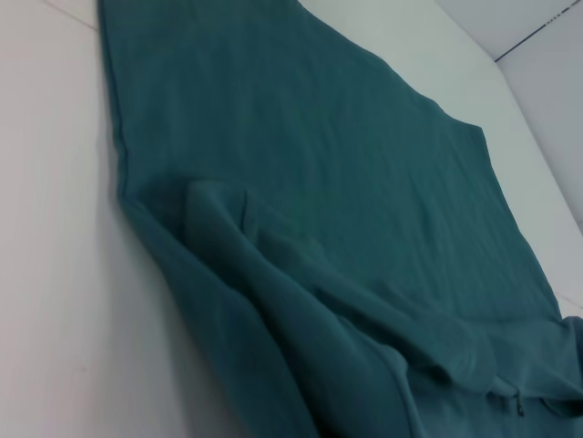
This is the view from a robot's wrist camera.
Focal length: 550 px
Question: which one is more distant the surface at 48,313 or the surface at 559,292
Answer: surface at 559,292

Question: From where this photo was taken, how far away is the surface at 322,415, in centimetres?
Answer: 24.9

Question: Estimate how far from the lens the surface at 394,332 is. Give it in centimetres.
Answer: 33.3

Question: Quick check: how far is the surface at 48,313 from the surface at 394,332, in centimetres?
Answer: 20.5

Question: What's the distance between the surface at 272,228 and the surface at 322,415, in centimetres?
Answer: 10.4

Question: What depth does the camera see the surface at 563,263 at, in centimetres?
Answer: 71.3

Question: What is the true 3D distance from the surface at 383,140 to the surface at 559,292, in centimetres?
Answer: 31.2

